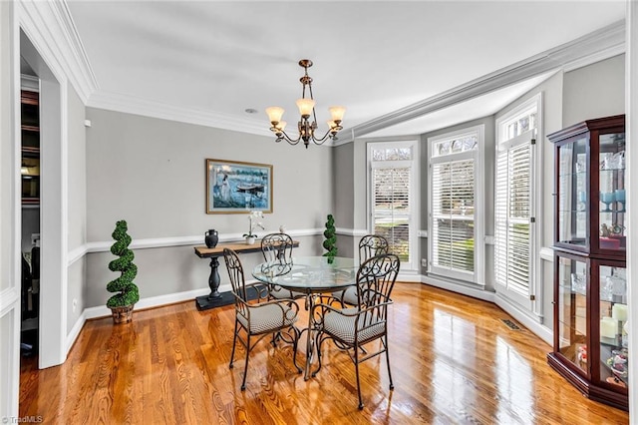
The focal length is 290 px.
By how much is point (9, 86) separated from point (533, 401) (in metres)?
3.59

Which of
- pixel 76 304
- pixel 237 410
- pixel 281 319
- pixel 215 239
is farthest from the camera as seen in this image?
pixel 215 239

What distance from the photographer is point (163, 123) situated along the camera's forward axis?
3.93 meters

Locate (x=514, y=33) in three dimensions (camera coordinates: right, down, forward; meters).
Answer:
(1.57, -1.43, 2.33)

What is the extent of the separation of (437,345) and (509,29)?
111 inches

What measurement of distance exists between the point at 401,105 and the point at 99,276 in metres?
4.44

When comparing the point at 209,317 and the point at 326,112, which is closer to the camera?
the point at 209,317

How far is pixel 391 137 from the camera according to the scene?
5129mm

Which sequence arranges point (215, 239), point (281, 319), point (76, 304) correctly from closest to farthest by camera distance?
point (281, 319) → point (76, 304) → point (215, 239)

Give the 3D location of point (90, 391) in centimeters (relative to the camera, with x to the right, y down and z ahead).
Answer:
(-170, 133, 216)

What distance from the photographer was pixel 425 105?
12.6 ft

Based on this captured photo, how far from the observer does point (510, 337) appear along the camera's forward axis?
118 inches

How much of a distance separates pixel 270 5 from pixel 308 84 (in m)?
1.06

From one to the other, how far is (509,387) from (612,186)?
1.65 m

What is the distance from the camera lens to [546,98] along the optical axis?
2883 millimetres

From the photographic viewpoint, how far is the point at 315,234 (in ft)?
17.9

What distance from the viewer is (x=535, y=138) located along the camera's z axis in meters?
3.07

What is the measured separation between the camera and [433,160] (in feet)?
15.6

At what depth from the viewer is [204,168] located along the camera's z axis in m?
4.25

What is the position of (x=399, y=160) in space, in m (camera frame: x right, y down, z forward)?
(1.41, -0.92, 5.09)

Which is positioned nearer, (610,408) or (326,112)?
(610,408)

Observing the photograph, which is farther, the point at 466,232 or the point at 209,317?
the point at 466,232

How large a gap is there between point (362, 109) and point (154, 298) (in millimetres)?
3841
